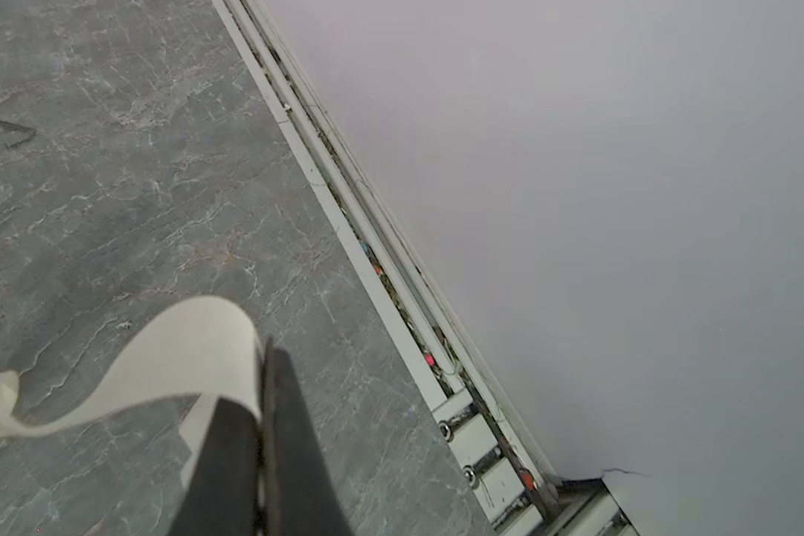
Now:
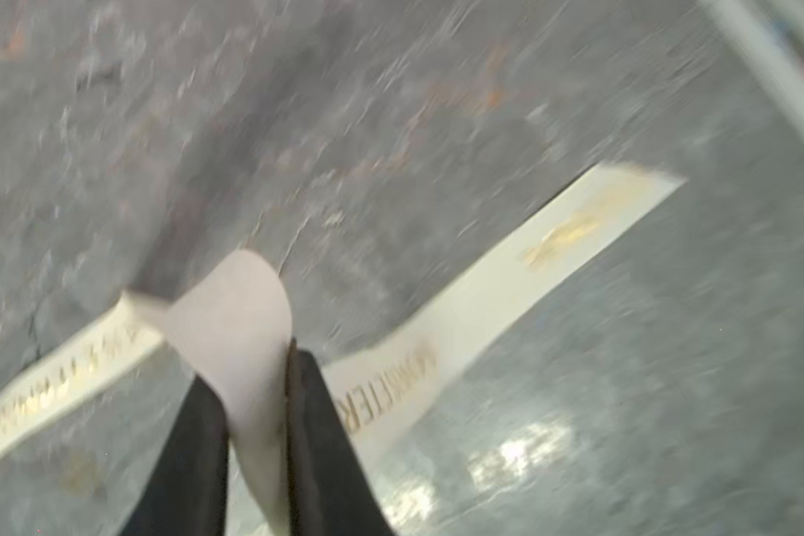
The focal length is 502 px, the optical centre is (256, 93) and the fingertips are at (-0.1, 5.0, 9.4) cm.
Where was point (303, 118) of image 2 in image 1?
[114, 257]
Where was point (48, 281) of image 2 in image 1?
out of view
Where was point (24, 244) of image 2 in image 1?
out of view
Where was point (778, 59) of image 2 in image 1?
[364, 259]
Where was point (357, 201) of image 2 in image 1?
[140, 314]
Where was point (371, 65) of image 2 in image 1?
[162, 230]
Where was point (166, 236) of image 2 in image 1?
out of view
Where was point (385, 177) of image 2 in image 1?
[161, 299]
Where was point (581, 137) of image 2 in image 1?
[270, 285]
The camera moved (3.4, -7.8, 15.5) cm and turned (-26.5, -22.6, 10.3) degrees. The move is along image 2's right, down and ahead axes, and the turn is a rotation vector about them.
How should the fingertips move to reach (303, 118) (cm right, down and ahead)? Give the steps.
In image 1: (114, 257)
Lens distortion: small, but non-square pixels can throw off triangulation
Depth by eye ≈ 24.6 cm
Right of the camera = (x - centre x) · depth / focal length = (303 - 256) · 24.6 / 502 = 2.3 cm
Down from the camera = (y - centre y) · depth / focal length = (118 - 93) · 24.6 / 502 = 1.2 cm
Offset = (right, down, depth) - fingertips = (2.3, 1.2, 24.6) - (-0.1, 5.0, 9.4) = (2.4, -3.8, 15.2) cm
Would closing now pinch that exact spot? no
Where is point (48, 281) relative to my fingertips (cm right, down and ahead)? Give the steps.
In image 1: out of view, so can't triangulate
Depth by eye ≈ 26.1 cm
Right of the camera ≈ -10.8 cm
Down from the camera ≈ 9.2 cm
Offset = (right, down, depth) - fingertips = (-10.8, 9.2, 26.1) - (-0.1, 5.0, 9.4) = (-10.7, 4.2, 16.7) cm
Would closing now pinch that exact spot? no
